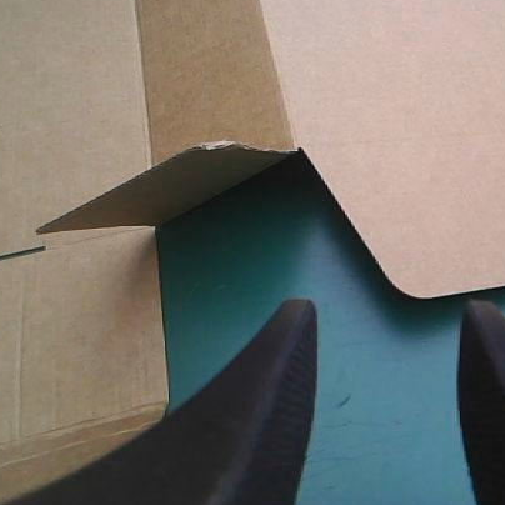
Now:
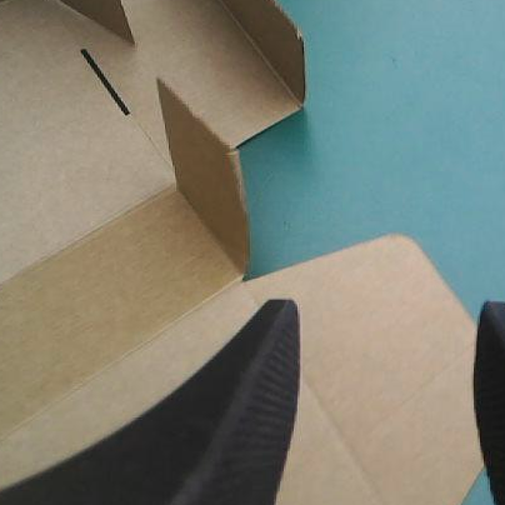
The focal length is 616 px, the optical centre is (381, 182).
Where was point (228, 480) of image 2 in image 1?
on the gripper
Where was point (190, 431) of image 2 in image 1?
on the gripper
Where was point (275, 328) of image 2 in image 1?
on the gripper
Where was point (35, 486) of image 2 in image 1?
on the gripper
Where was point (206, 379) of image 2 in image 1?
on the gripper
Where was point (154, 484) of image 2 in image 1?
on the gripper
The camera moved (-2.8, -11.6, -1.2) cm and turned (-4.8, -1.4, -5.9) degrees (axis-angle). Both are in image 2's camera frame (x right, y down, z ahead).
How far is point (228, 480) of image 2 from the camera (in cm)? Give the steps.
Match in image 1: it moves with the camera, so can't triangulate
Depth ≈ 7.1 cm
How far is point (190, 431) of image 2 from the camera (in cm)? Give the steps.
Match in image 1: it moves with the camera, so can't triangulate
Depth ≈ 7.4 cm
